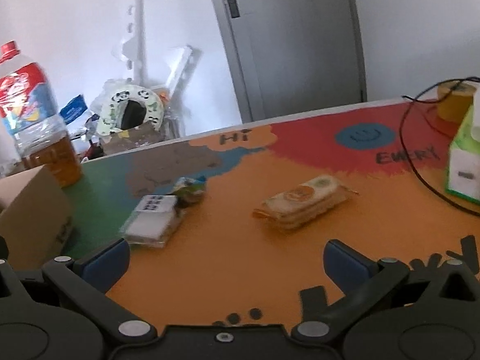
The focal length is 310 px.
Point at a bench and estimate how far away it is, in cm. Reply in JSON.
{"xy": [257, 266], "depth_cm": 26.5}
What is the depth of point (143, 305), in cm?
25.0
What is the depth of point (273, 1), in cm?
161.8
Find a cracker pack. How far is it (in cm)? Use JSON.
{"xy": [301, 203], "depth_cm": 28.8}
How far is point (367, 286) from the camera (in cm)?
7.1
